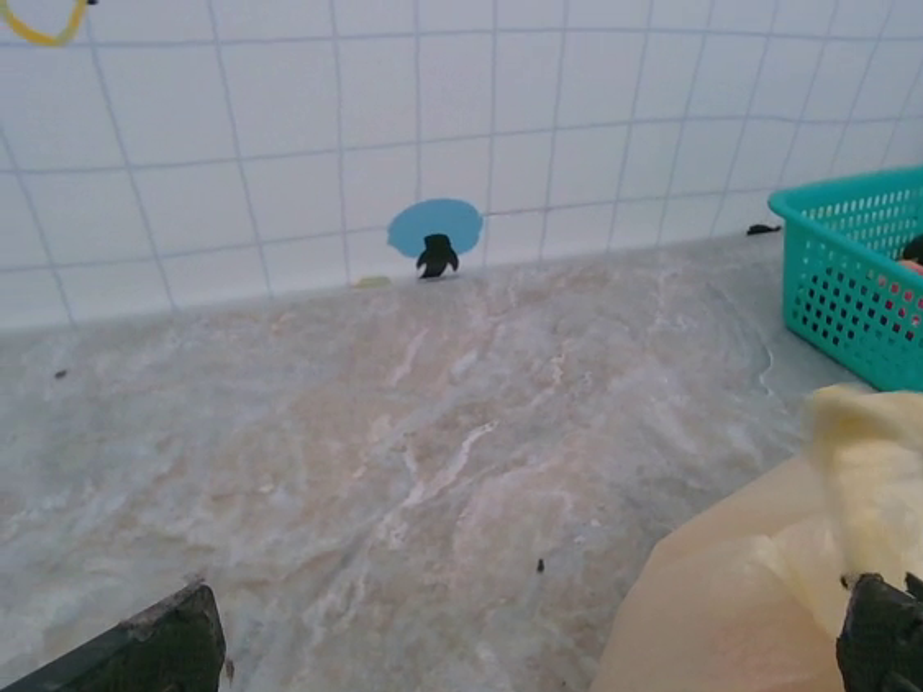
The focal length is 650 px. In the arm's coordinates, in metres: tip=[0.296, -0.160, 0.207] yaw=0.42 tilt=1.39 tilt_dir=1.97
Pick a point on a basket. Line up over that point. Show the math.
Basket: pixel (894, 327)
Going straight down, the gripper lands: below the image
Gap right in the image ≈ 0.269 m
Gap up in the image ≈ 0.328 m
Image right, in the arm's axes = (cos(yaw), sin(yaw)) = (cos(0.42), sin(0.42)) = (0.913, 0.408)
Image up, in the arm's axes = (-sin(yaw), cos(yaw)) = (-0.408, 0.913)
Move = gap right × image right + gap up × image up = 0.269 × (0.913, 0.408) + 0.328 × (-0.408, 0.913) = (0.112, 0.409) m
New position = tip + move = (0.296, -0.160) + (0.112, 0.409) = (0.408, 0.249) m
Distance to move = √(0.112² + 0.409²) = 0.424 m
Lined up already (within 0.02 m)? 0.424 ≥ 0.02, so no
